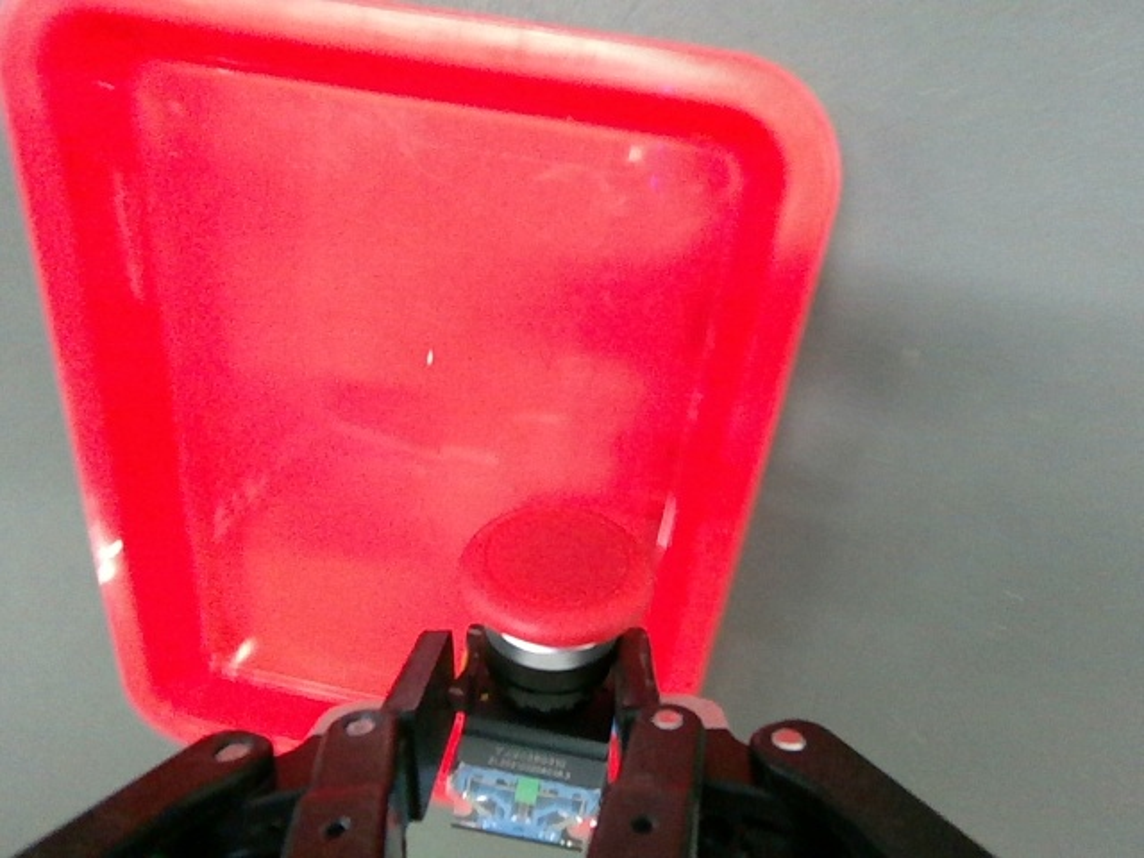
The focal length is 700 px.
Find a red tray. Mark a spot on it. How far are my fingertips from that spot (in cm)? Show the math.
Where the fingertips would meet: at (534, 698), depth ~ 16.4 cm
Red tray: at (399, 276), depth ~ 25.9 cm
Ahead = object depth - fingertip depth = 25.9 - 16.4 = 9.5 cm
Right of the fingertips ~ -5.6 cm
Down from the fingertips ~ -12.2 cm
Straight-line distance = sqrt(ahead**2 + right**2 + down**2) = sqrt(9.5**2 + (-5.6)**2 + (-12.2)**2) = 16.4 cm
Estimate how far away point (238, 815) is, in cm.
10.3
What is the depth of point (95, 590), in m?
0.350
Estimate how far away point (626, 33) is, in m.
0.217
